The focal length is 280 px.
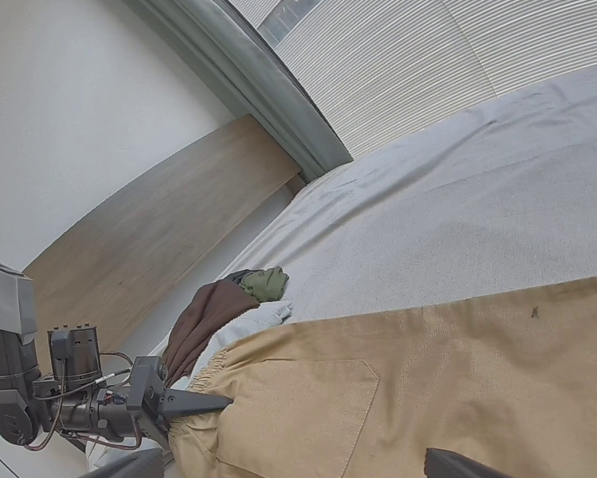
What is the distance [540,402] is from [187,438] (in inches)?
11.33

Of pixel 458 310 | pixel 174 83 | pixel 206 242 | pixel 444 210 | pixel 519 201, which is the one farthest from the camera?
pixel 174 83

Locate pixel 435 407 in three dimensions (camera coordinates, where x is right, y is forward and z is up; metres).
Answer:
(0.091, 0.151, -0.104)

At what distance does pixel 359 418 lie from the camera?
0.170 m

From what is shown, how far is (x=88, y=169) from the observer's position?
91.1 cm

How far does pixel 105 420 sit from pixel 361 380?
10.63 inches

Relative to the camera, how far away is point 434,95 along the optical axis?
3.403 ft

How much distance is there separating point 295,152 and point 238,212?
44.7cm

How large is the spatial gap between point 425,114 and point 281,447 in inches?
49.34

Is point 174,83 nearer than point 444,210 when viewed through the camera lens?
No

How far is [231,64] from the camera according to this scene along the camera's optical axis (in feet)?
4.008

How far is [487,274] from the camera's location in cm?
23.8

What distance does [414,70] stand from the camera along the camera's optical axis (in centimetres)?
103.0

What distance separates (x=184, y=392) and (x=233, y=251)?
0.919 meters

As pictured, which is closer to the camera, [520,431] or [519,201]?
[520,431]

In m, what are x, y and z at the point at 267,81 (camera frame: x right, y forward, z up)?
(-0.129, 1.210, 0.694)

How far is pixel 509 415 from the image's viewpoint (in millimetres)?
121

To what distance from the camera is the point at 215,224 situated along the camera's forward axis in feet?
3.596

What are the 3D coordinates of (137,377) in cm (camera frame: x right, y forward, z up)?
(-15.7, 22.6, -12.6)

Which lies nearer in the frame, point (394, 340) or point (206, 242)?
point (394, 340)

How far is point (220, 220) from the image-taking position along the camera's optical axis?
1.113 meters

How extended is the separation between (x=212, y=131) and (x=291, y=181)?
0.449 meters

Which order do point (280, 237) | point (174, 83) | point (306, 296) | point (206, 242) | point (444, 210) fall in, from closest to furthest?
1. point (444, 210)
2. point (306, 296)
3. point (280, 237)
4. point (206, 242)
5. point (174, 83)
